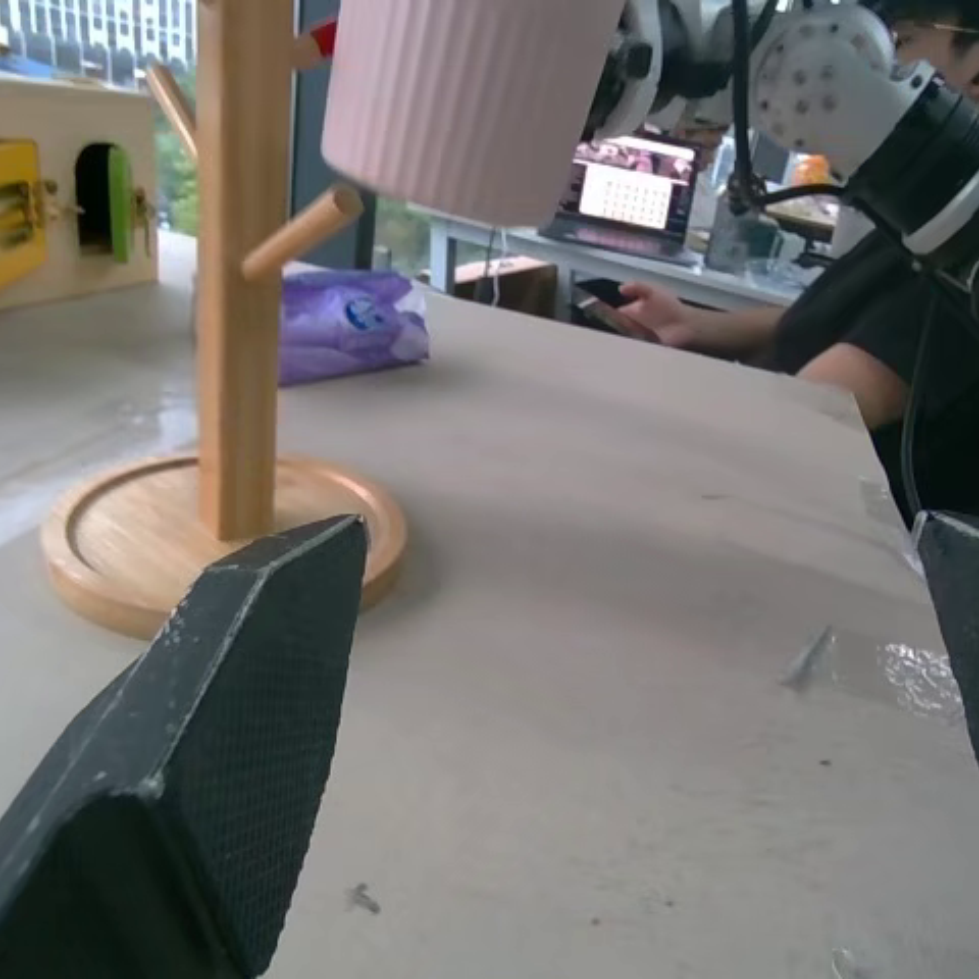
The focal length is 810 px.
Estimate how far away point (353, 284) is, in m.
0.49
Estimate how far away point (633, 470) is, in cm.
44.1
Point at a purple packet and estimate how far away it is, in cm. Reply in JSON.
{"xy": [347, 321], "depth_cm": 47.3}
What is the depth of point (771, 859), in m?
0.21
